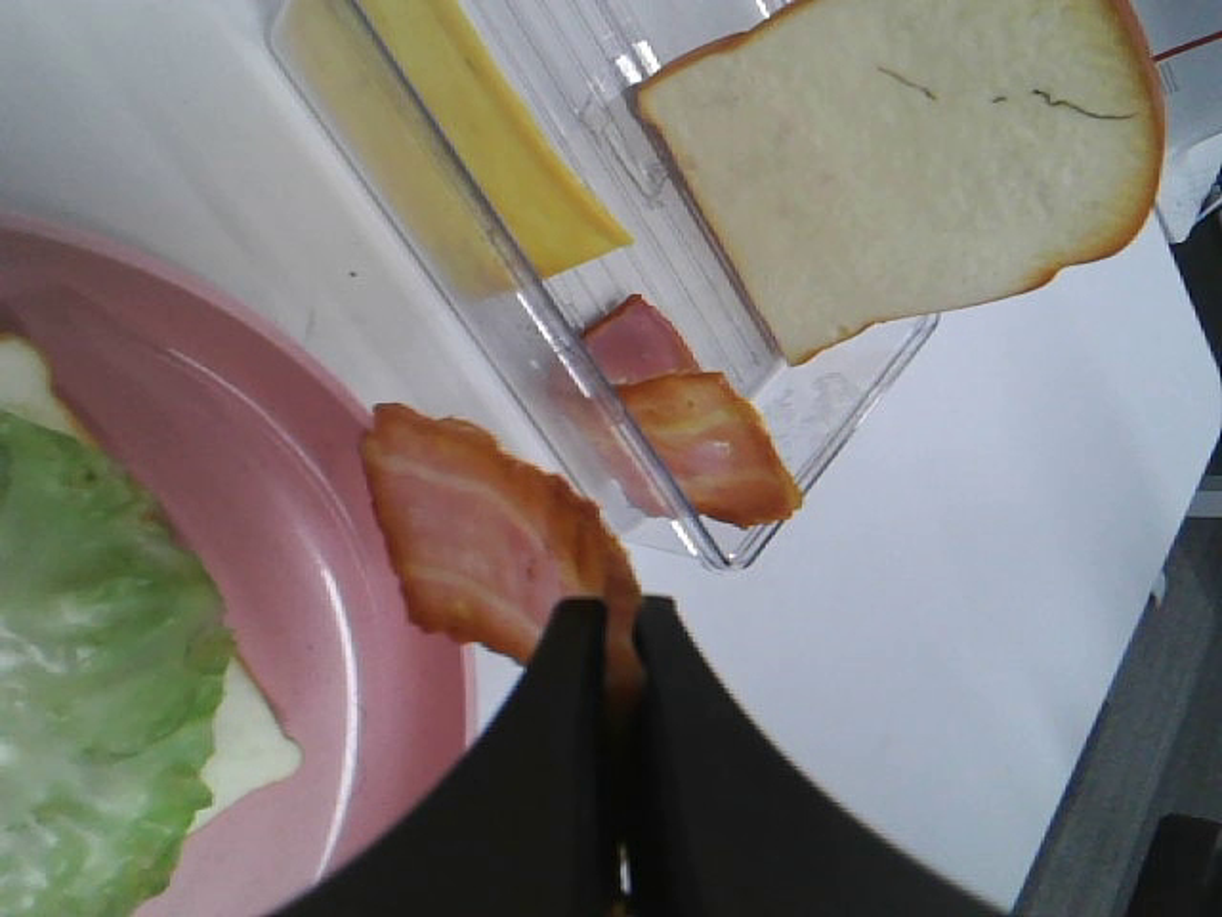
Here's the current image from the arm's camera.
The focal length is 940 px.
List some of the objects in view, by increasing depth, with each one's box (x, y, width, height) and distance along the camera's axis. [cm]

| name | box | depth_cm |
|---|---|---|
| green lettuce leaf | [0, 413, 233, 504] | 18.0 |
| white bread slice | [0, 332, 300, 499] | 20.1 |
| yellow cheese slice | [359, 0, 271, 277] | 20.6 |
| pink plate | [0, 218, 468, 699] | 21.8 |
| white bread slice | [634, 0, 529, 363] | 27.8 |
| clear plastic tray | [271, 0, 665, 569] | 29.6 |

